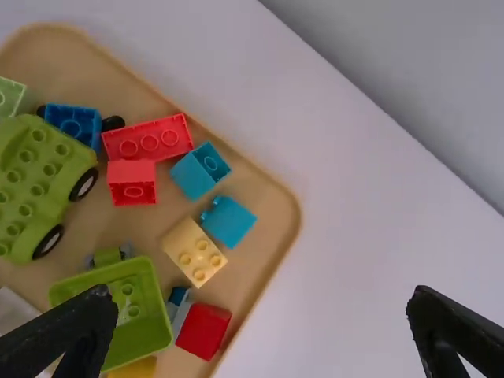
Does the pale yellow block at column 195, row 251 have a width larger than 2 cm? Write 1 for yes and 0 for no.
1

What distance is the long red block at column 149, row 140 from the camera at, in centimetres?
I'd say 24.0 cm.

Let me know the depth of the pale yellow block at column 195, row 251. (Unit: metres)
Somewhere near 0.239 m.

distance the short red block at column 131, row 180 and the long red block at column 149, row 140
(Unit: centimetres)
Just about 4.3 cm.

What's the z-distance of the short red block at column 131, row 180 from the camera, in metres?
Roughly 0.213 m.

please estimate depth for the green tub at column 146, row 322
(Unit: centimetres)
Approximately 21.3 cm.

